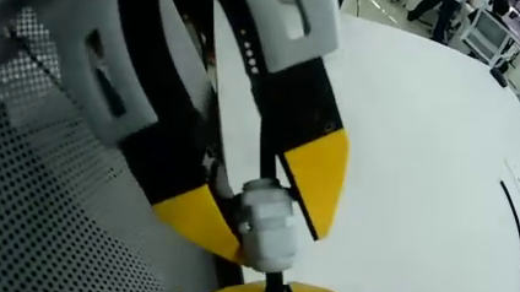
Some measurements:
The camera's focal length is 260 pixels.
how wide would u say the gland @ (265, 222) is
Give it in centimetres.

1.7 cm

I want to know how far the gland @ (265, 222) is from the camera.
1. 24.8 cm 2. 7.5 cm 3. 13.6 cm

2.

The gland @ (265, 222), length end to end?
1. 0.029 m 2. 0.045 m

1.

